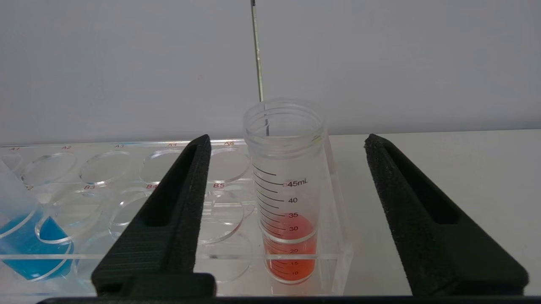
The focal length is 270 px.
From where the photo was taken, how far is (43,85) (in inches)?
11.07

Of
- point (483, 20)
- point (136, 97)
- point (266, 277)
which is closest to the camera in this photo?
point (266, 277)

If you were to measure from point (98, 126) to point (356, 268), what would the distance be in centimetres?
30.3

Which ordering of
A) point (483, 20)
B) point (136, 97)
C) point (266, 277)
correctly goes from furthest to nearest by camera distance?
point (136, 97) → point (483, 20) → point (266, 277)

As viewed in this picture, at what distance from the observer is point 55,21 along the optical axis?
0.794 feet

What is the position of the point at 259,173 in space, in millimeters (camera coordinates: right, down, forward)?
(-3, 9, 103)

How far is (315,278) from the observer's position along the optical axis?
17.9 centimetres

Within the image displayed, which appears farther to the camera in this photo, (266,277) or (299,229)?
(266,277)

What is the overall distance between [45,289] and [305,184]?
0.216 meters

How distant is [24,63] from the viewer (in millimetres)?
268

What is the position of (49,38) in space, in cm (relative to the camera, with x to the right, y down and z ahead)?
(-20.2, -10.4, 25.1)

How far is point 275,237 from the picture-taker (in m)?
0.124

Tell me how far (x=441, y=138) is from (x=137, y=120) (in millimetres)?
329

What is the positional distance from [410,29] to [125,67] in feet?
0.883

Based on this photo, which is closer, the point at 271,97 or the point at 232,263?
the point at 232,263

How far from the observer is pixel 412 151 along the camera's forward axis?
27.6 cm

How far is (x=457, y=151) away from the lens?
0.272 metres

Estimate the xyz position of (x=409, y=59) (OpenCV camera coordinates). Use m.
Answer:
(0.134, -0.086, 0.257)

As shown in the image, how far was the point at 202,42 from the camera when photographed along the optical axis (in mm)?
250

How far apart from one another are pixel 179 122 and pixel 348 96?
0.184 metres

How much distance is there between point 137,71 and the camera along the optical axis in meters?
0.269

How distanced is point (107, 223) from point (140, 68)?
0.149 meters

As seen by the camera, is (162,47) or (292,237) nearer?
(292,237)
